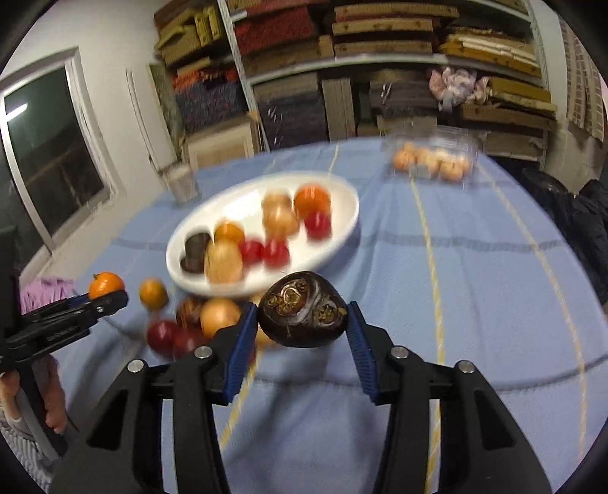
- Now determine: the plate or the dark brown round fruit near (303, 311), which is farther from the camera?
- The plate
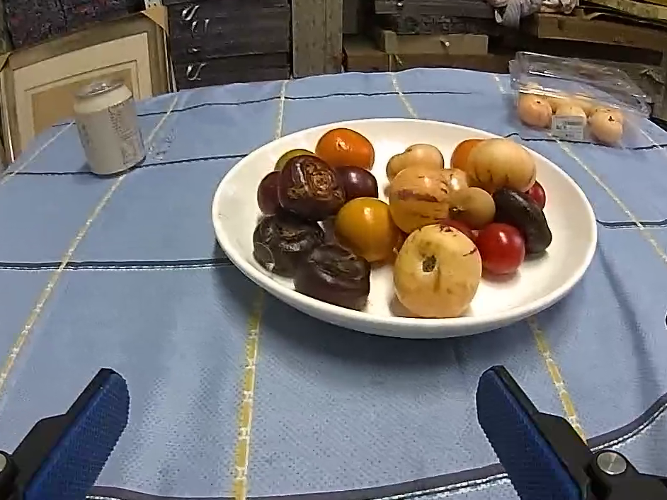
- Now determine: the white can or the dark brown round fruit near (311, 192), which is farther from the camera?
- The white can
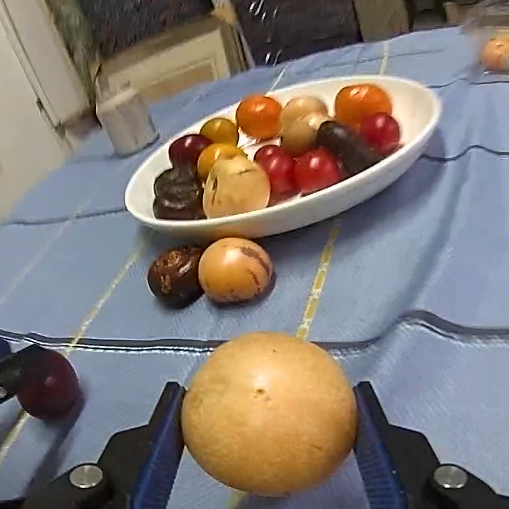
- Now determine: the large tan round fruit near (267, 406) or the yellow-orange round fruit near (259, 112), which is farther from the camera?
- The yellow-orange round fruit
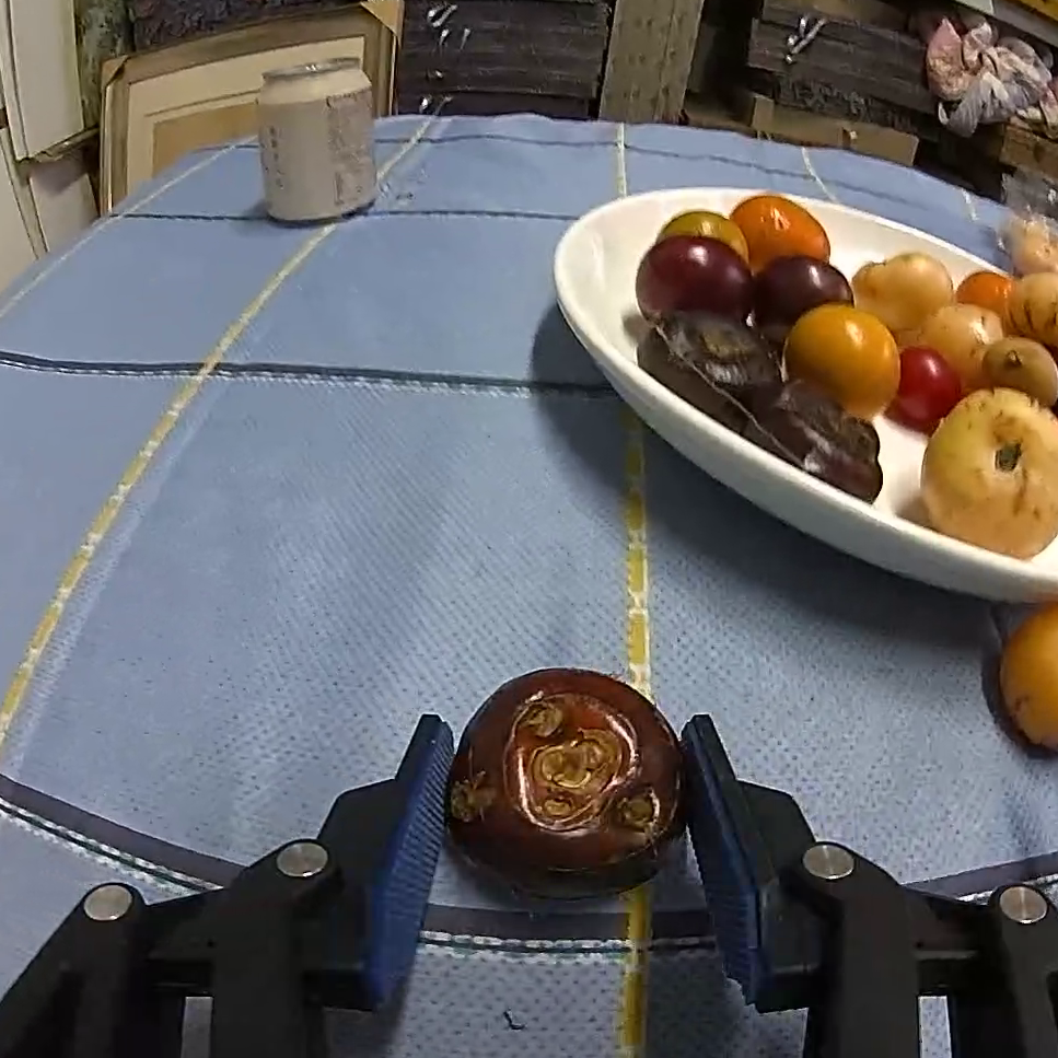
- Now determine: the blue checked cloth or the white can, which is farther from the camera?
- The white can
